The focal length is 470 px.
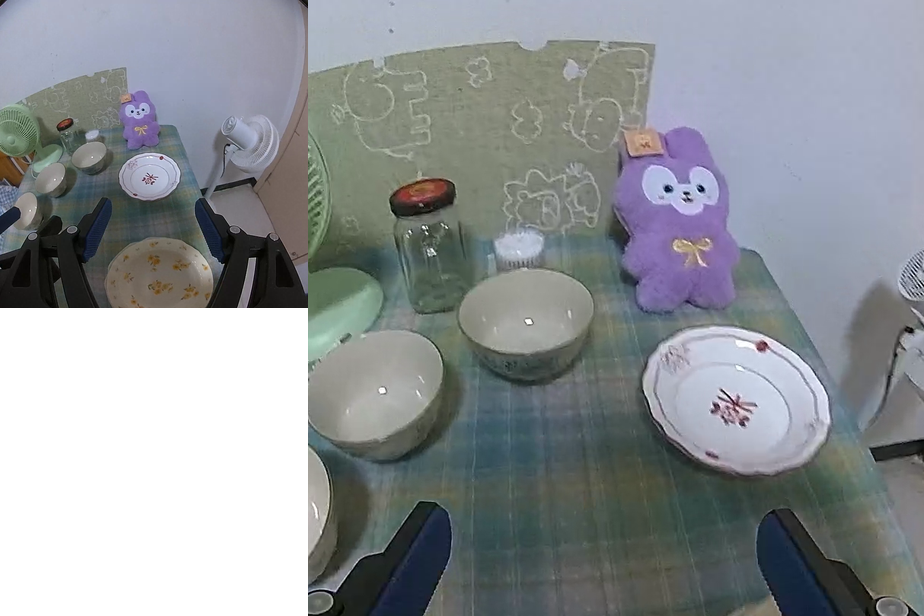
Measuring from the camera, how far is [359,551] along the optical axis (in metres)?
0.285

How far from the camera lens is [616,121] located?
1.803 feet

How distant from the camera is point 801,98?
0.550m

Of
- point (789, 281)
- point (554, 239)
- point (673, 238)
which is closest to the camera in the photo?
point (673, 238)

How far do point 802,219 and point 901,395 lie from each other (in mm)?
674

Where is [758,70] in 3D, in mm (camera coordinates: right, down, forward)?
(179, -308, 524)

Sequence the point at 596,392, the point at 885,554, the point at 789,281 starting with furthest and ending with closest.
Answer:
the point at 789,281, the point at 596,392, the point at 885,554

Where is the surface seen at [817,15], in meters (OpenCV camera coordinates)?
(0.254, -0.387, 0.476)

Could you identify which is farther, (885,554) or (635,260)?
(635,260)

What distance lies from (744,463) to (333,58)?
618 mm

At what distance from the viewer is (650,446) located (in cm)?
39.0

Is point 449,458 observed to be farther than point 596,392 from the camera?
No

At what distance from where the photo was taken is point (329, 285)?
0.518 m

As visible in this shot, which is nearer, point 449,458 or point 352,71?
point 449,458

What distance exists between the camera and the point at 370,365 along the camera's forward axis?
14.82 inches

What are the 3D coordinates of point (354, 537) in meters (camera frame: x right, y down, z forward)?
(-0.209, 0.174, 0.295)

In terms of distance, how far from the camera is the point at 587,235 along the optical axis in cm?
64.5

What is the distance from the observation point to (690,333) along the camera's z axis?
463 millimetres

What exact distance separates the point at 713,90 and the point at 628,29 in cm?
13.1

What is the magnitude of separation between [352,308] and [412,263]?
0.111m

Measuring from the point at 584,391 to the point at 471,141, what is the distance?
1.116ft

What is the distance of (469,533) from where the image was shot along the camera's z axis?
1.023 ft

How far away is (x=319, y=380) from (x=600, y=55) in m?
0.454
